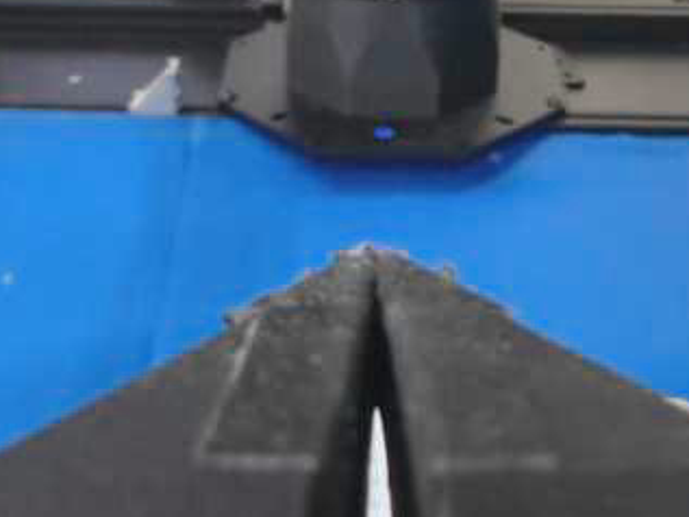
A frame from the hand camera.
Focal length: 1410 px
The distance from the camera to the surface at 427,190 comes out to 78 cm.
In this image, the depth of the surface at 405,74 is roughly 80 cm.
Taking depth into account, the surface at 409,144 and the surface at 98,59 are 26 cm apart.
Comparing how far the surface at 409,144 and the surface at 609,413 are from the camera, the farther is the surface at 409,144.
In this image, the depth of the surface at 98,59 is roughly 94 cm.
